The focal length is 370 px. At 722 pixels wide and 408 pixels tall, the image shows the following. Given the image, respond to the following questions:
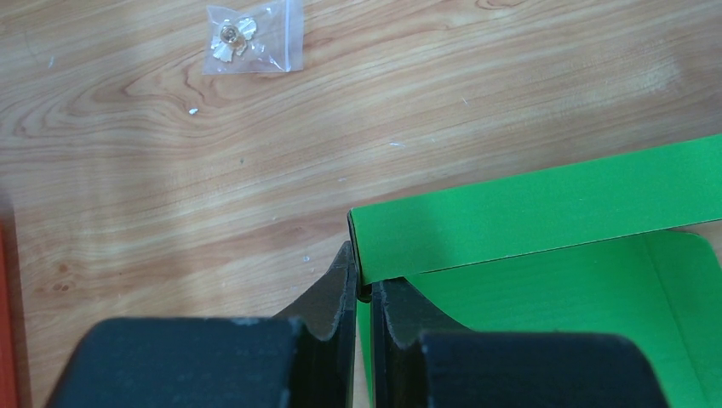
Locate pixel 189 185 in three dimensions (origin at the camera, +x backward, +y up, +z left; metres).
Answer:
(-0.204, 0.012, 0.099)

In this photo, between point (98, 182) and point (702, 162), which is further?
point (98, 182)

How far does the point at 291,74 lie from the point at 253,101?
0.026m

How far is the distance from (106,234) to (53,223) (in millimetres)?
37

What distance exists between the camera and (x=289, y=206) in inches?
7.67

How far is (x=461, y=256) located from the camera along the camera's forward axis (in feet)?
0.317

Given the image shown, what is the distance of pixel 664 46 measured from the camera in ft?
0.580

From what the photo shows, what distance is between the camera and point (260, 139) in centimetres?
20.1

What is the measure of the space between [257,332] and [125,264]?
0.214m

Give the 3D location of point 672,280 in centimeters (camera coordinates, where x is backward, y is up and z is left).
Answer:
(-16.0, -3.2, -13.4)

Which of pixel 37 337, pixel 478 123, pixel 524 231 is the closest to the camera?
pixel 524 231

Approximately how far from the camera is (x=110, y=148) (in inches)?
8.44

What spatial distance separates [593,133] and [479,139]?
5.4cm

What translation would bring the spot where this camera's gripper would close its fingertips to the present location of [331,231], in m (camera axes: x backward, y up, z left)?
(-0.041, 0.005, 0.017)

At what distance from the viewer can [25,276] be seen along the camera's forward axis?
21.3 centimetres

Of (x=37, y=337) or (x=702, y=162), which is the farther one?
(x=37, y=337)

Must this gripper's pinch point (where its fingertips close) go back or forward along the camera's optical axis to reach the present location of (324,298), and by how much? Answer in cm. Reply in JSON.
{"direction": "back", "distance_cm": 6.0}

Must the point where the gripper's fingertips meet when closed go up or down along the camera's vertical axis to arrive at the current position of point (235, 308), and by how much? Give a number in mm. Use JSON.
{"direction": "down", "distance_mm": 35}

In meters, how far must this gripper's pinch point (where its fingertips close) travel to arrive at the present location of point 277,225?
0.065

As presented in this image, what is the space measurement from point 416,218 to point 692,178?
0.073 meters

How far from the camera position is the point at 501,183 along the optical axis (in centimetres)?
10.0

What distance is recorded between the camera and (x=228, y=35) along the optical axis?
207mm

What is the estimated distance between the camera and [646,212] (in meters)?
0.094

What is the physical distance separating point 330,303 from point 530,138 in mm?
142

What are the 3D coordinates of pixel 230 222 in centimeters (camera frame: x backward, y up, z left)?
(-19.8, -0.8, 7.4)

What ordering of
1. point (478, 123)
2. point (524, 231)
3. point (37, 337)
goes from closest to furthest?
point (524, 231) < point (478, 123) < point (37, 337)

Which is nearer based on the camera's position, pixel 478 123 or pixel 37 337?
pixel 478 123
